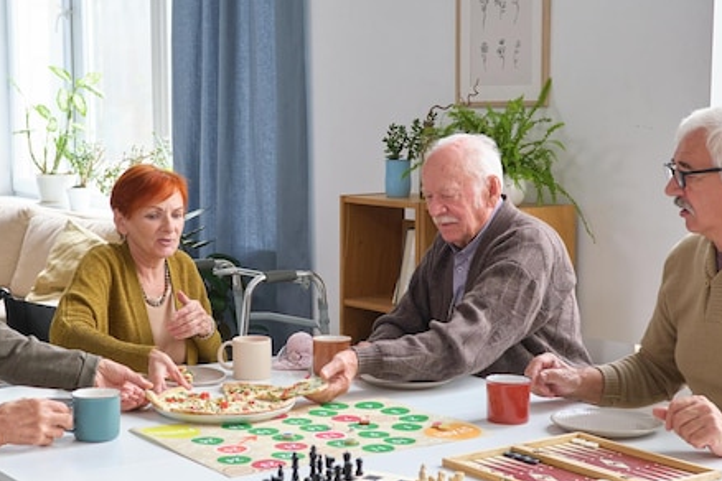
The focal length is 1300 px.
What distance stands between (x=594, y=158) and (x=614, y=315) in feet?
1.63

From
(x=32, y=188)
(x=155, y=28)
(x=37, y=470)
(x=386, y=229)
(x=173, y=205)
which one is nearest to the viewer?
(x=37, y=470)

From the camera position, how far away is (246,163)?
5349mm

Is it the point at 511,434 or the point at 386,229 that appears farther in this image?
the point at 386,229

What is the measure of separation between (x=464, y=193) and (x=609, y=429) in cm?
86

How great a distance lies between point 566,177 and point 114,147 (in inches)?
130

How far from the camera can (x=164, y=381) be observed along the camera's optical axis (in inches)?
103

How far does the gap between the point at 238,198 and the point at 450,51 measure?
1.24 metres

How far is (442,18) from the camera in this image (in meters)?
4.62

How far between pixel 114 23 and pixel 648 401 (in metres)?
4.64

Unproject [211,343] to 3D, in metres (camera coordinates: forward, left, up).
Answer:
(3.15, 0.36, -0.25)

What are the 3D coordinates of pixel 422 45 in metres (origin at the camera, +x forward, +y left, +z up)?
(4.71, -0.22, 0.71)

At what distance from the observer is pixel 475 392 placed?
8.91ft

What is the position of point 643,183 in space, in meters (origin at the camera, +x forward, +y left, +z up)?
(3.97, -0.86, 0.17)

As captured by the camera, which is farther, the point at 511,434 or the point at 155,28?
the point at 155,28

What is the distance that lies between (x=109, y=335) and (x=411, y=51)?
6.78 feet

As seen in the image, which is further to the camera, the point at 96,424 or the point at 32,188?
the point at 32,188

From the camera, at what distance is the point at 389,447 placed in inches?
88.1

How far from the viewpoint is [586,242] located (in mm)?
4186

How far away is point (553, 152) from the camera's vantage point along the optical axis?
4.23 meters

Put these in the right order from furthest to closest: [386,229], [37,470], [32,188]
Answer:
[32,188] → [386,229] → [37,470]

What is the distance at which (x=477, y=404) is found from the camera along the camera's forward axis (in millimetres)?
2601

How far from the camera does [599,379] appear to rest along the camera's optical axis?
2.68 metres
